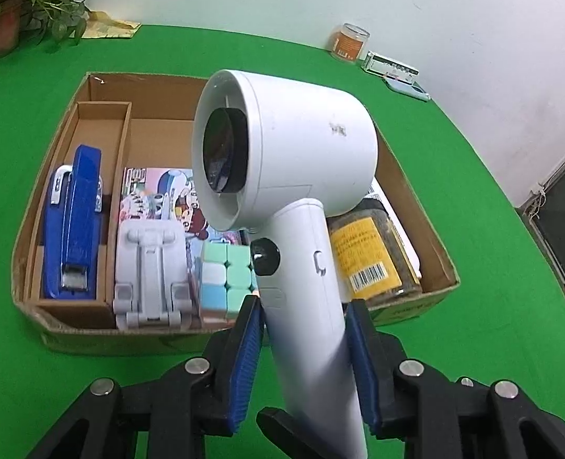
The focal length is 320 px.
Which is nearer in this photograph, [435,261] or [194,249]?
[194,249]

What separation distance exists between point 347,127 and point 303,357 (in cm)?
7.8

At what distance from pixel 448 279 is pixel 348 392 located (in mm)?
296

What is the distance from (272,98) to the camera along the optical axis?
0.297 ft

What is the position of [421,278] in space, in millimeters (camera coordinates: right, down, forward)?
(174, 63, 377)

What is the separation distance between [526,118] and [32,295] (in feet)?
6.227

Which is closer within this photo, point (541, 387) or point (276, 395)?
point (276, 395)

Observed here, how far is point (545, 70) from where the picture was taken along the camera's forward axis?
3.193ft

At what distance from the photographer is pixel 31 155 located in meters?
0.344

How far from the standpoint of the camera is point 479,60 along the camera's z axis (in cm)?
93.7

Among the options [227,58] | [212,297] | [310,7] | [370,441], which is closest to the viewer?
[212,297]

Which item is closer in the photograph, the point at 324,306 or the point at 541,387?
the point at 324,306

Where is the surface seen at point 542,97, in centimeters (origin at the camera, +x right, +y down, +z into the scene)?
(130.1, -66.0, 111.8)

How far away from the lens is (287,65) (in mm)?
705

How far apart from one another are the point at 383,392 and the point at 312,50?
93.5 cm

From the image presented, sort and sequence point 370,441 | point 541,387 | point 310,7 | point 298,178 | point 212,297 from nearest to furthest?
point 298,178 < point 212,297 < point 370,441 < point 541,387 < point 310,7

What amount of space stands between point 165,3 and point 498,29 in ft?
3.728

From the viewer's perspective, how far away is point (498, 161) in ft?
4.886

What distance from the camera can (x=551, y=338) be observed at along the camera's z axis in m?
0.420

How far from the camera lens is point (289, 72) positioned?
0.682 meters

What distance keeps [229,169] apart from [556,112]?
78.92 inches

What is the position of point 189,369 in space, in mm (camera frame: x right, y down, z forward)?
(-24, 36, 75)

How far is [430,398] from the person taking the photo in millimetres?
60
